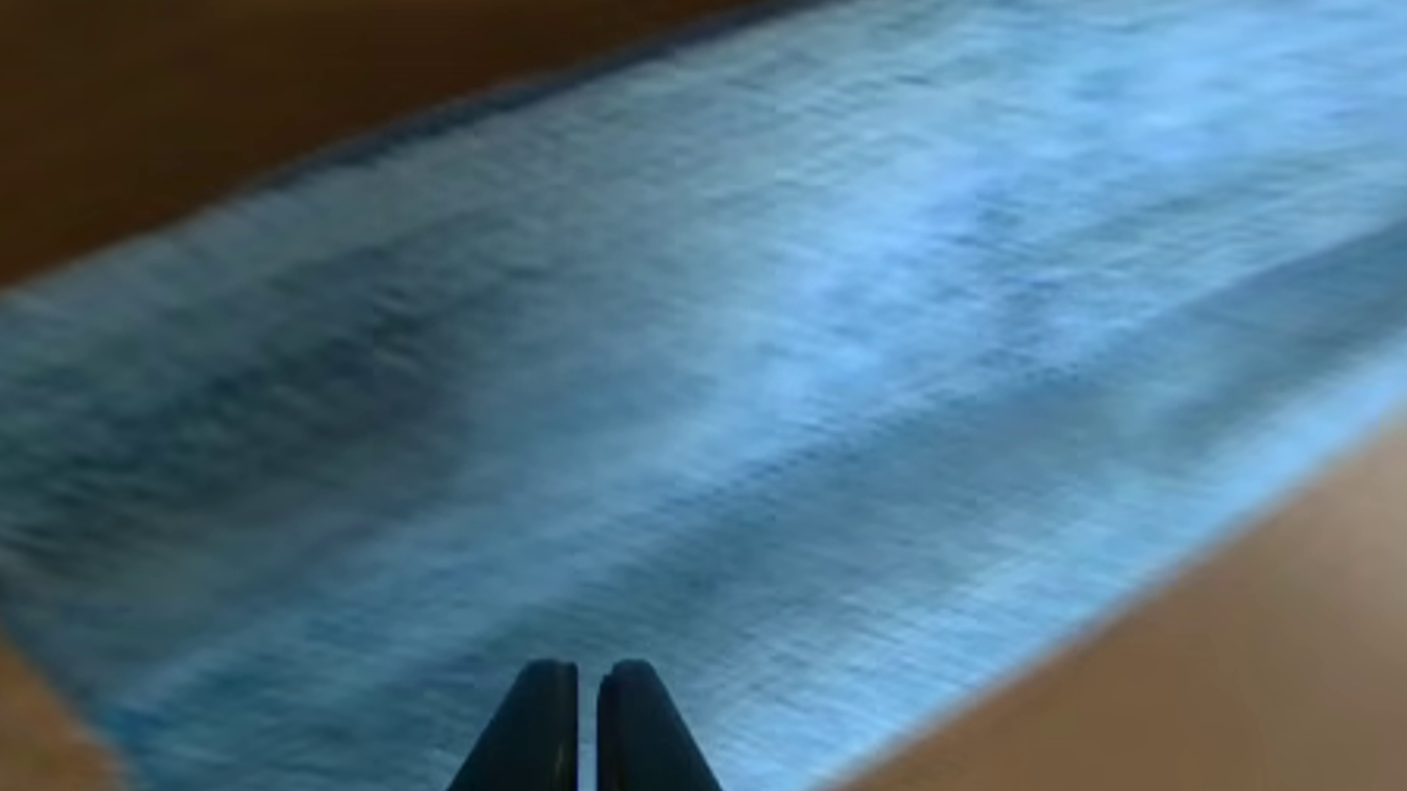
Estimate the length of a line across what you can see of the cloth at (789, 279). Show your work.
True size: about 10.6 cm
Edge pixels: (696, 30), (953, 711)
Size in the image = sqrt((953 - 696)^2 + (711 - 30)^2) = 728 px
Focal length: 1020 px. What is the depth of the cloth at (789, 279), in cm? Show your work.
Depth = focal length * true size / size in the image = 1020 * 10.6 / 728 = 14.9 cm
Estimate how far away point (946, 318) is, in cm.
16.0
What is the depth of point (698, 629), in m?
0.139
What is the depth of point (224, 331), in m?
0.105
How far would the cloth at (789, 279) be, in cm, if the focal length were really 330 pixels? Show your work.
Depth = focal length * true size / size in the image = 330 * 10.6 / 728 = 4.8 cm
